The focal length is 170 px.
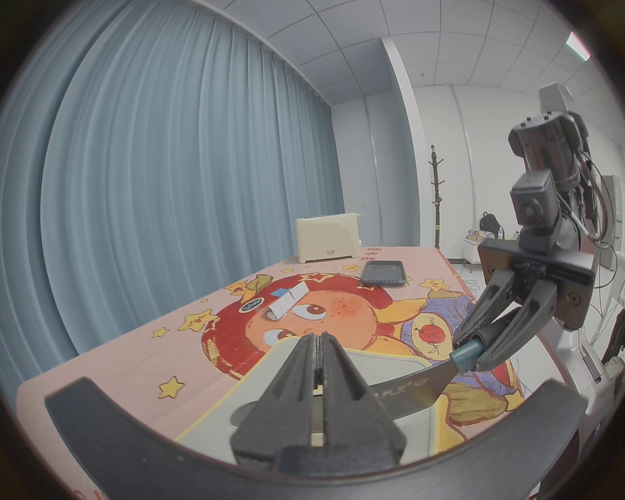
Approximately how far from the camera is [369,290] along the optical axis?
0.35m

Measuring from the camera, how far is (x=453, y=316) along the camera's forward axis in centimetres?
20.8

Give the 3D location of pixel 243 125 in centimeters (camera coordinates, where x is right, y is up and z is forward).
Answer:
(-51.1, 93.2, 104.6)

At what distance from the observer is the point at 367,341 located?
20.5cm

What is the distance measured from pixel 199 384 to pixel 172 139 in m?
1.07

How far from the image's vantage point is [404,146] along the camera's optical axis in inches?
85.52

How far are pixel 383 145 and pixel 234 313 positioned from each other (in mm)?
3013

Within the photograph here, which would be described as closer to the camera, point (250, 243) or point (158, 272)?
point (158, 272)

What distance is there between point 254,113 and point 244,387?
1.64 meters

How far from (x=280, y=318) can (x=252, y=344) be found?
0.07m

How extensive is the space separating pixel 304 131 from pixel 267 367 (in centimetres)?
223.9

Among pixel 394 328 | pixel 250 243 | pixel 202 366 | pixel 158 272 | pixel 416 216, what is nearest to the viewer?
pixel 202 366

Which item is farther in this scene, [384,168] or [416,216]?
[384,168]

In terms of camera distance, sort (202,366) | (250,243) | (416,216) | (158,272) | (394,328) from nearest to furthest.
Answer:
1. (202,366)
2. (394,328)
3. (158,272)
4. (250,243)
5. (416,216)

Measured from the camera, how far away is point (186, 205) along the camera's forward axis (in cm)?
76.7

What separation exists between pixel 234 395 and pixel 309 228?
0.51 m

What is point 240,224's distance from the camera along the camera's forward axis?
1.08 meters

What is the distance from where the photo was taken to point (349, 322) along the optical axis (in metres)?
0.25

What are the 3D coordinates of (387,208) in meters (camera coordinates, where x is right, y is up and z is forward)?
(1.216, 0.665, 2.562)

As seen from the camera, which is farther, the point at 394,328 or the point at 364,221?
the point at 364,221

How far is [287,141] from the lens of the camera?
150.8 cm

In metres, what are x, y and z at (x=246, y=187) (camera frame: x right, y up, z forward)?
(-0.466, 0.443, 1.130)

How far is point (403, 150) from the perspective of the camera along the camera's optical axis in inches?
87.22
